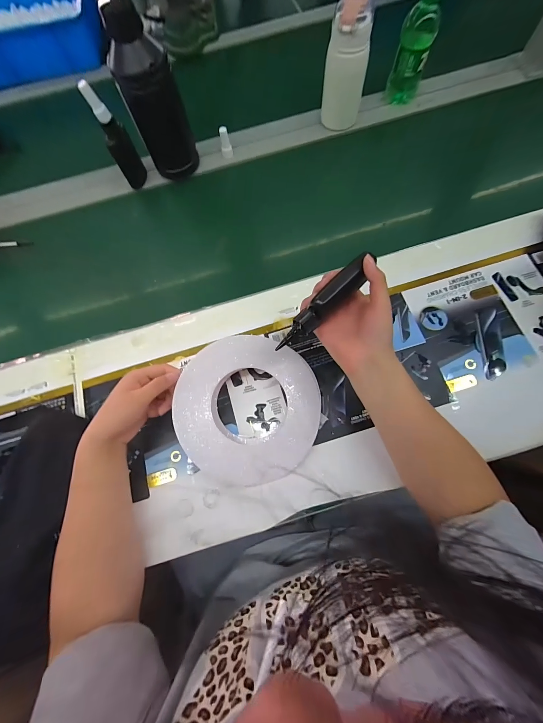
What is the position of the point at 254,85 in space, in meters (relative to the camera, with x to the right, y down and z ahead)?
(-0.056, -0.889, 0.913)

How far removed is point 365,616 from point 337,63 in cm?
79.3

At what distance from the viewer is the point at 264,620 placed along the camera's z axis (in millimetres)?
281

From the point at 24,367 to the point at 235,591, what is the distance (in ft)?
1.583

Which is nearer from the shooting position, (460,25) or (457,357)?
(457,357)

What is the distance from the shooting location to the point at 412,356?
0.429 metres

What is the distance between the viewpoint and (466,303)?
1.462 ft

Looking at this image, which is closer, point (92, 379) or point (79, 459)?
point (79, 459)

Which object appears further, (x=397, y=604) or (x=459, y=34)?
(x=459, y=34)

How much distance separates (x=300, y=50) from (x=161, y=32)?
0.388m

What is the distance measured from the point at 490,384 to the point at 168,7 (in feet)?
3.368

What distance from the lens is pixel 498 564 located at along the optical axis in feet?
0.892

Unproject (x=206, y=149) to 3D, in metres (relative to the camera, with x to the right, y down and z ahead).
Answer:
(-0.129, -0.423, 0.566)

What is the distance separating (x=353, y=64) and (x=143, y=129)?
1.271ft

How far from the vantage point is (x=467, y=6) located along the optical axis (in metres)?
0.800

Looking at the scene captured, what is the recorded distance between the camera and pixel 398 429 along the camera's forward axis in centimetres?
32.7

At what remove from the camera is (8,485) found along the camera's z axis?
35.3cm

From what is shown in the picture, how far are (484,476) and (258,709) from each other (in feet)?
1.012

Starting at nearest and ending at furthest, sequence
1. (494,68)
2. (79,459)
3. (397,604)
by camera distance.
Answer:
(397,604), (79,459), (494,68)

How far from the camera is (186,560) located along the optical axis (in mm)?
497

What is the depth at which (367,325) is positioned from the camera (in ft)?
1.025

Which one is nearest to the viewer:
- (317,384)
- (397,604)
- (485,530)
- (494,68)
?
(397,604)

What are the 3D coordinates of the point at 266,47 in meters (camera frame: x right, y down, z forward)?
(-0.015, -0.930, 0.838)
